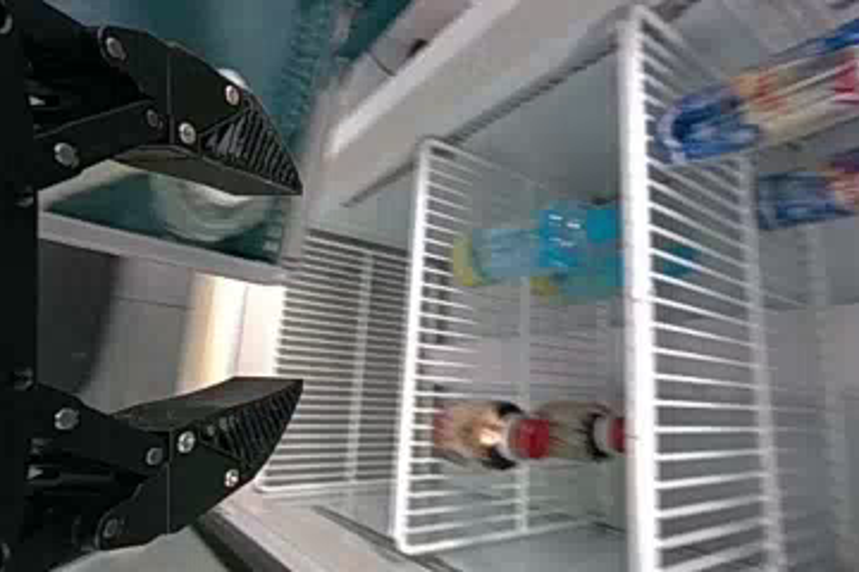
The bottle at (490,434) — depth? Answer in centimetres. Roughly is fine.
46 cm
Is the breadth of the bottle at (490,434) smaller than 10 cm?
yes
